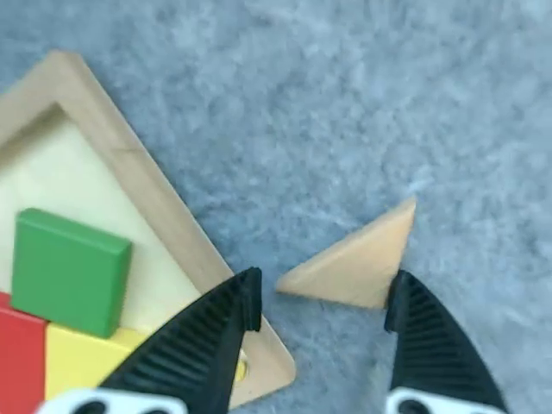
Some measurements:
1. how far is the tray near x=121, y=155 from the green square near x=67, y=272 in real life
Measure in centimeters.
About 4.3 cm
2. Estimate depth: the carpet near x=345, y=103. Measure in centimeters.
About 10.7 cm
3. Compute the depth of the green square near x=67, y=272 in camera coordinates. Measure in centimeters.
About 12.4 cm
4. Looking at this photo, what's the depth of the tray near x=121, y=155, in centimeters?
About 11.1 cm
